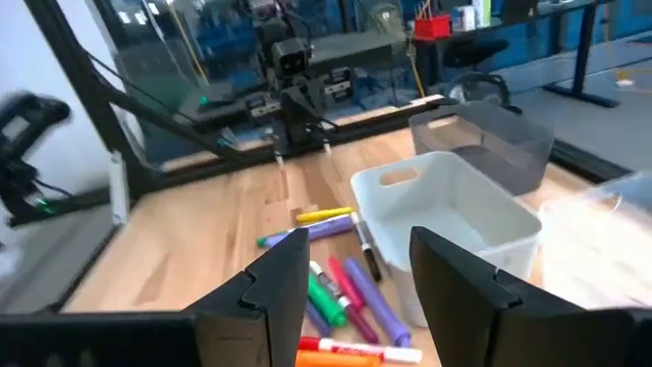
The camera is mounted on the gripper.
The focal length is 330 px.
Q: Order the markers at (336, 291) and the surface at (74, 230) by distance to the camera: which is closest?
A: The markers at (336, 291) are nearer.
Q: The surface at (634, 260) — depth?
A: Close to 12.7 inches.
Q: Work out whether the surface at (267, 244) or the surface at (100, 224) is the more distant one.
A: Probably the surface at (100, 224).
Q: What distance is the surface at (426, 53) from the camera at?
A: About 126.9 inches.
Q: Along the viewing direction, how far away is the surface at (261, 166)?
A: 27.9 inches, roughly.
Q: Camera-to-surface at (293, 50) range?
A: Maybe 20.0 inches.
